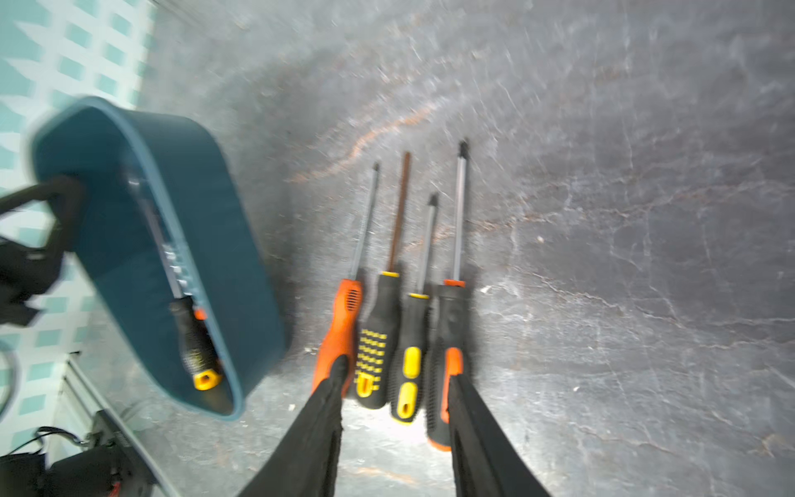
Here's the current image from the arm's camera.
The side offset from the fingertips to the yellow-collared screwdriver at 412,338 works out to 1.4 cm to the right.
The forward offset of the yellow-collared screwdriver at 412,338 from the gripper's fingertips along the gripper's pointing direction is 8.6 cm.
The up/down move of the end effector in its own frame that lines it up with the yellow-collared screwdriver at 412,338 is 5.9 cm down.
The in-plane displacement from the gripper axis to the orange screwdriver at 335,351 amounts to 4.6 cm to the left and 8.4 cm down.
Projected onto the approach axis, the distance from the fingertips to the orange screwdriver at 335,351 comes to 9.9 cm.
